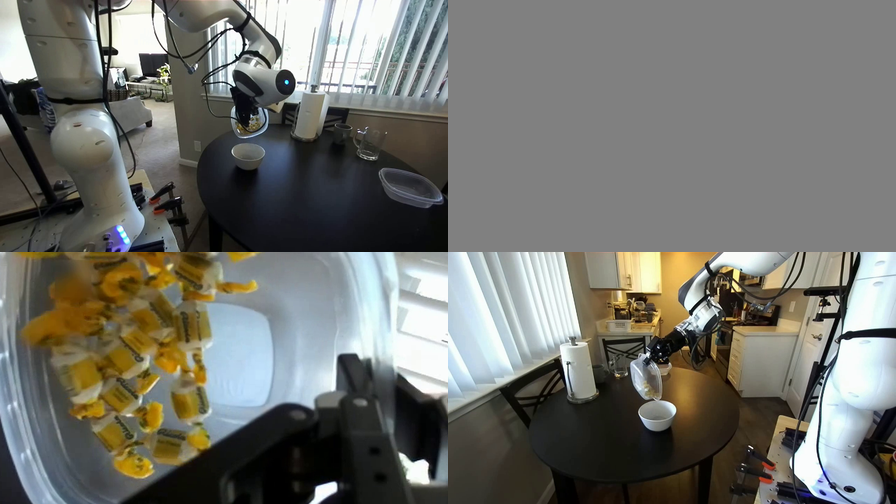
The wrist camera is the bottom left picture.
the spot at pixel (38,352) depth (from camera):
8 inches
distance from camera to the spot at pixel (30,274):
8 inches
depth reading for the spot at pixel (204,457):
4 inches
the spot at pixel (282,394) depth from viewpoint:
9 inches
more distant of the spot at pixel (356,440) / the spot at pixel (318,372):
the spot at pixel (318,372)
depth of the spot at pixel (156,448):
9 inches
